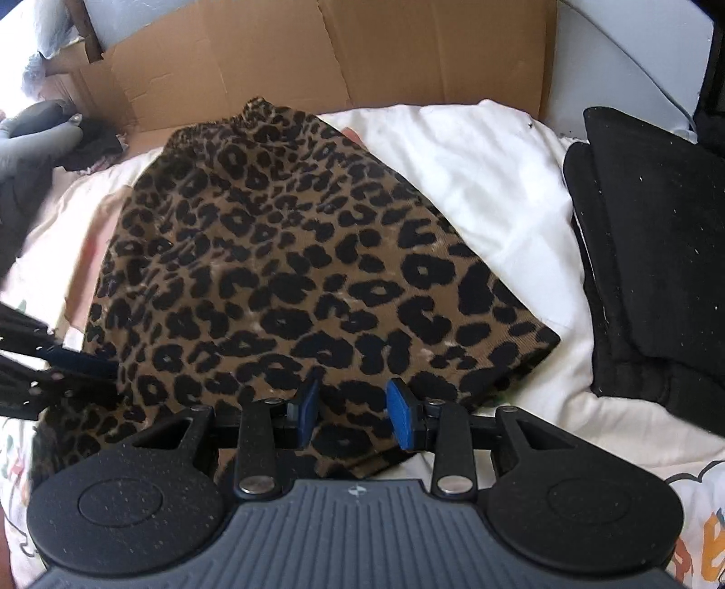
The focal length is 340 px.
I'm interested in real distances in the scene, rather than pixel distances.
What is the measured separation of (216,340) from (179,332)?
0.028m

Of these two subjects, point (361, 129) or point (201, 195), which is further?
point (361, 129)

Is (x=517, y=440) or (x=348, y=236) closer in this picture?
(x=517, y=440)

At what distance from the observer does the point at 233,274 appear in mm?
211

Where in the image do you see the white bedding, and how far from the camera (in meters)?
[490,172], 0.244 meters

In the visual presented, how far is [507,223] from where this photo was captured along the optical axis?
214 millimetres

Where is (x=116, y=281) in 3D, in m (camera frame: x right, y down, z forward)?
(-0.197, -0.020, 0.217)

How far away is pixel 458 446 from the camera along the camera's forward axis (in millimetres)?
71

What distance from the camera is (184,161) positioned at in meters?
0.285

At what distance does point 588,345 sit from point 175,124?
70.4cm

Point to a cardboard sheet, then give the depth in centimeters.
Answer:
(345, 59), 32.6 centimeters

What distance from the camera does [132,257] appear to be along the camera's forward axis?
0.228 metres

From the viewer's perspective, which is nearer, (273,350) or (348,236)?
(273,350)

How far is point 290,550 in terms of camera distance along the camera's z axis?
40mm

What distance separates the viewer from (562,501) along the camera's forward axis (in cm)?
4.6

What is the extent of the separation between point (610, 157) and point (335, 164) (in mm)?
255

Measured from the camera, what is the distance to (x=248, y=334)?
0.192 m

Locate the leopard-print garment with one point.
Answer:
(290, 272)

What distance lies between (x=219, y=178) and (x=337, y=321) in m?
0.186

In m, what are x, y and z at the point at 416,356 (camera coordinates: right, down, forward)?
(0.029, 0.026, 0.173)
